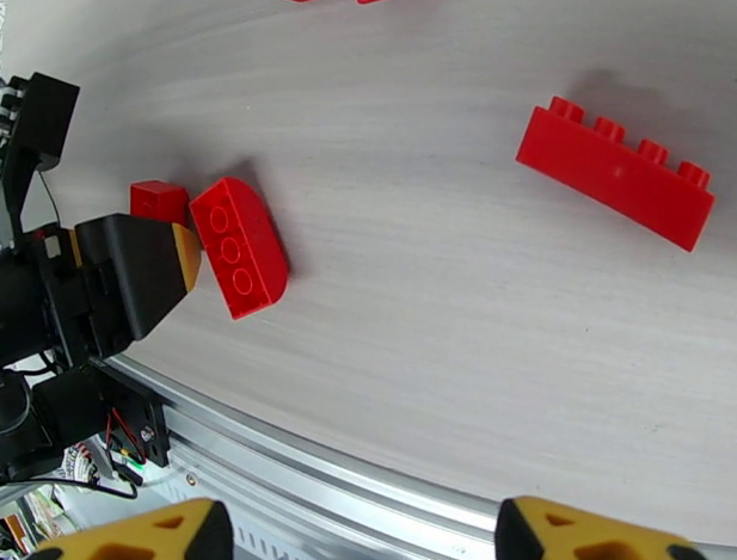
The camera sees the point at [648, 349] at a depth of 0.167 metres.
In the real scene, the point at [459, 272] and the point at [648, 349] are separated by 0.083 metres, point to point.
The depth of the point at [459, 272] is 0.201 metres.
Between the point at [528, 506] and the point at [344, 24], the nearer to the camera turns out to be the point at [528, 506].
